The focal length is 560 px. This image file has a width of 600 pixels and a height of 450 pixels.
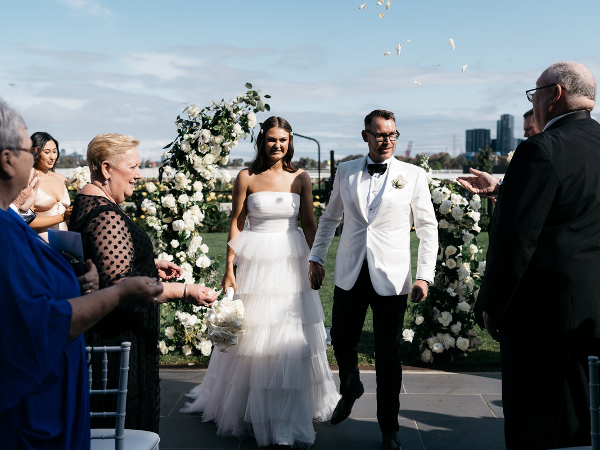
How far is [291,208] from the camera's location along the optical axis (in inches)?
166

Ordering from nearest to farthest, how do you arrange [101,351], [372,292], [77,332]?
[77,332]
[101,351]
[372,292]

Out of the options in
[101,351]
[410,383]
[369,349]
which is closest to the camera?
[101,351]

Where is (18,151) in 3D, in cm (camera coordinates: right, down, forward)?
(-80, -21, 161)

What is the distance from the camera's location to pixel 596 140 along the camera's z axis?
98.8 inches

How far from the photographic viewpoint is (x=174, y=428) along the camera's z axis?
13.6ft

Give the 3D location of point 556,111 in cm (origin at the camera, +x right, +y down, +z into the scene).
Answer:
(120, -53, 260)

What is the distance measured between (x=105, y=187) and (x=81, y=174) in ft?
12.4

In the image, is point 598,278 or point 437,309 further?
point 437,309

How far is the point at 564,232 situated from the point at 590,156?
0.36m

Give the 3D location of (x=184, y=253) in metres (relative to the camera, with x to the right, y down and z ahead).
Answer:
(-1.17, 0.29, 5.70)

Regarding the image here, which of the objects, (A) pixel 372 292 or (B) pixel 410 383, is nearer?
(A) pixel 372 292

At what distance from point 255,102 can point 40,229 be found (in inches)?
91.2

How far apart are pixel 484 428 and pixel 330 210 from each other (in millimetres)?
1941

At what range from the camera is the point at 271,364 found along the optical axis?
3994 millimetres

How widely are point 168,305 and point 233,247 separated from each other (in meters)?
1.81

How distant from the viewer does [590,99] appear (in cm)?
257

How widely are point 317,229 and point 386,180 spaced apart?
2.03 feet

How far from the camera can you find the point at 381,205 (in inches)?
151

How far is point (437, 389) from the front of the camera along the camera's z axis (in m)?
4.90

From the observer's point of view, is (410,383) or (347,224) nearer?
(347,224)

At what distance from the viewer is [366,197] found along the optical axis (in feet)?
12.8

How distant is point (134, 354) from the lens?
8.73 feet
